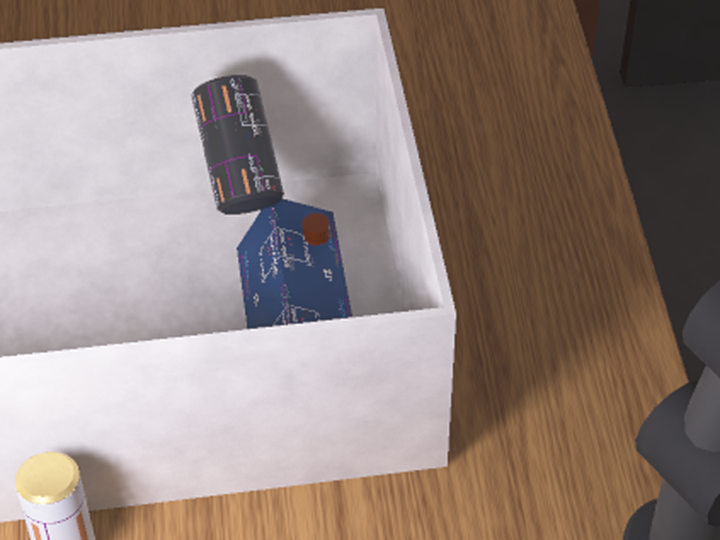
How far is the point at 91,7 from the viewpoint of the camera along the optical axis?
199.9 cm

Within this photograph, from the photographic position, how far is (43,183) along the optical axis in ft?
5.742

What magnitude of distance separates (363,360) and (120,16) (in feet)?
2.435

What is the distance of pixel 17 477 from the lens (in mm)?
1386

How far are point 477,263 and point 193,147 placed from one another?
0.319 m

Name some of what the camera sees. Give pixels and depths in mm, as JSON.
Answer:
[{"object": "cap", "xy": [315, 229], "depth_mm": 1604}, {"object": "can", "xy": [57, 517], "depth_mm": 1388}]

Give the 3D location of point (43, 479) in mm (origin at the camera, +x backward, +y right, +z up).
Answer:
(-1383, -262, -174)

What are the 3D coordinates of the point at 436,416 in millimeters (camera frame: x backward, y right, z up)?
(-1490, 69, -131)

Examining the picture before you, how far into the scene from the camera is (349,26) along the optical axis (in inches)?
65.07

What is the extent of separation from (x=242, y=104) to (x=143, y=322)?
0.245 metres

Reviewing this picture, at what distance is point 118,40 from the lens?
162.5cm

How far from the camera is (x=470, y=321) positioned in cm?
167.0

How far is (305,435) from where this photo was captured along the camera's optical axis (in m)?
1.483

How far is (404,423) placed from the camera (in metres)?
1.491
